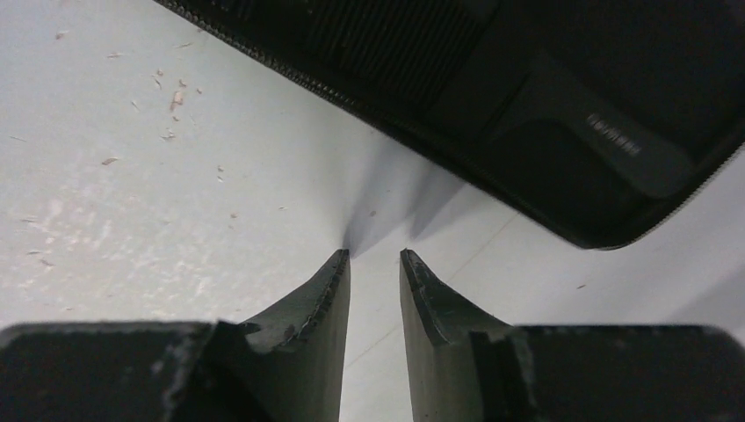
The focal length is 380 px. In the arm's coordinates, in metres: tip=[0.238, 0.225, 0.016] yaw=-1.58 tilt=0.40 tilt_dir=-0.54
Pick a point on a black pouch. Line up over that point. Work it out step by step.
Black pouch: pixel (570, 98)
Where the gripper would land: (371, 247)
Gap right in the image: about 0.064 m
Gap up in the image: about 0.060 m
Image right, in the arm's axes = (cos(yaw), sin(yaw)) = (cos(-1.58), sin(-1.58)) = (-0.009, -1.000)
Image up, in the arm's axes = (-sin(yaw), cos(yaw)) = (1.000, -0.009)
Move = gap right * image right + gap up * image up = 0.064 * (-0.009, -1.000) + 0.060 * (1.000, -0.009) = (0.059, -0.065) m
Target = tip + move = (0.238, 0.225) + (0.059, -0.065) = (0.297, 0.160) m
Length of the move = sqrt(0.059^2 + (-0.065)^2) = 0.088 m
Already lined up (within 0.02 m)? 0.088 >= 0.02, so no
